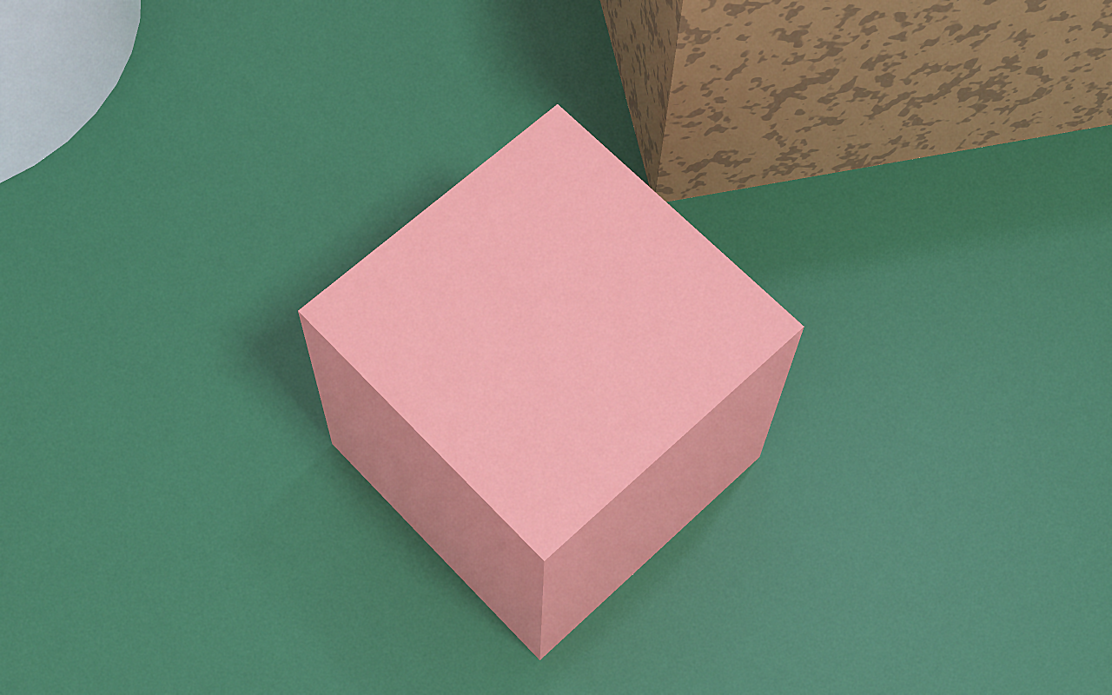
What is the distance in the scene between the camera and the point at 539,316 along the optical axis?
0.810 ft

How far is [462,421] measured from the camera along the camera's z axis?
0.24 metres

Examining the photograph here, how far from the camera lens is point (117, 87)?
0.32m

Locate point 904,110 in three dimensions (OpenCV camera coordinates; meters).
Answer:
(0.060, -0.041, 0.301)

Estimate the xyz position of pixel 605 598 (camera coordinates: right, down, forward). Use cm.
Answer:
(0.8, 4.0, 28.1)

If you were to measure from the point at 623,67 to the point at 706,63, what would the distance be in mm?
46

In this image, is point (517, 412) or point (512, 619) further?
point (512, 619)

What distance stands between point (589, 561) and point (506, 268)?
4.4 cm

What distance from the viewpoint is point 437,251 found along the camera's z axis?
0.25 metres

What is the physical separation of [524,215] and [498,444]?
0.04m

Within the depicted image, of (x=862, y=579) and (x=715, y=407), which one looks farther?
(x=862, y=579)

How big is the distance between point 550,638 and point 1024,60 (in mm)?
124

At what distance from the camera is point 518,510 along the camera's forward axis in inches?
9.25

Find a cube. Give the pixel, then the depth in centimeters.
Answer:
(548,375), 24.3 centimeters

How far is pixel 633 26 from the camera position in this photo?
301mm

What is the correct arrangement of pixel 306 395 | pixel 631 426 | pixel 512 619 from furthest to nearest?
pixel 306 395
pixel 512 619
pixel 631 426

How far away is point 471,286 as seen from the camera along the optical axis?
249 millimetres

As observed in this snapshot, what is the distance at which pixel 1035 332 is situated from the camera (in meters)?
0.30
